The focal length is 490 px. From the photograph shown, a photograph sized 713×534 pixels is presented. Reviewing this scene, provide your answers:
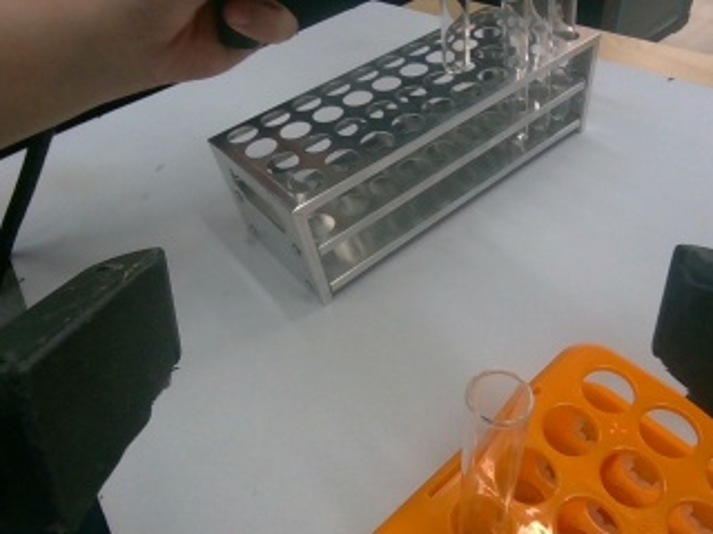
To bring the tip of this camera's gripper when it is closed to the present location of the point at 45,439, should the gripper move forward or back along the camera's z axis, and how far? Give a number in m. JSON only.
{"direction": "back", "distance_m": 0.053}

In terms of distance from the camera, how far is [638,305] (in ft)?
0.81

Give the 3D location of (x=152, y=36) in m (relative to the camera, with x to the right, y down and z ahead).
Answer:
(-0.104, -0.118, 0.251)

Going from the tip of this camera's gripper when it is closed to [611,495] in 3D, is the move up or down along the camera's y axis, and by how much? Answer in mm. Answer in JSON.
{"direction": "down", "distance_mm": 64}

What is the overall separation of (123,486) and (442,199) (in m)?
0.23

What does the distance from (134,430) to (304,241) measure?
0.18 meters

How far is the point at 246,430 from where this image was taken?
23.8 cm

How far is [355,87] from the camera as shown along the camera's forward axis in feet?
1.02

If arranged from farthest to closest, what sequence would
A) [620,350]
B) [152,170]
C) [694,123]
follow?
[152,170]
[694,123]
[620,350]

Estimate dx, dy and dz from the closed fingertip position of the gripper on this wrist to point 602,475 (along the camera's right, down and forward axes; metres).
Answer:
(0.065, 0.059, 0.040)

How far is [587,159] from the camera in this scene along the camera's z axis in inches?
13.27

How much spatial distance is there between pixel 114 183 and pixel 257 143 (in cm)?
20.4

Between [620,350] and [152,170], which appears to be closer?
[620,350]

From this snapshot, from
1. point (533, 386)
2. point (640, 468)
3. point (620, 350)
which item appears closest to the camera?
point (640, 468)

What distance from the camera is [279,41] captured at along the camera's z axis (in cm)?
26.8

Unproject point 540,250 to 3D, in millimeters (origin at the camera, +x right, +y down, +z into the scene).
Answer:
(110, -10, 285)

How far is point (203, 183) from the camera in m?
0.40

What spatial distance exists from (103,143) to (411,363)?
394mm

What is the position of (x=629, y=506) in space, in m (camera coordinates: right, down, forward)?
(0.085, 0.074, 0.145)

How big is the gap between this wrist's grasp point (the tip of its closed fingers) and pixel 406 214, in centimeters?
19.0

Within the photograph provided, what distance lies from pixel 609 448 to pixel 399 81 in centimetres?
24.2

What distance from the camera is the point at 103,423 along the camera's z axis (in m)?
0.07

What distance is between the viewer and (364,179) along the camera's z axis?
251mm

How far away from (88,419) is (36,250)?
371 mm

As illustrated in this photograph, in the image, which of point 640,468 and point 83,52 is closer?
point 640,468

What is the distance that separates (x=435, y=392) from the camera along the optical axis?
23.4 centimetres

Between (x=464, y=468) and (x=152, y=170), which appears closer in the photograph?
(x=464, y=468)
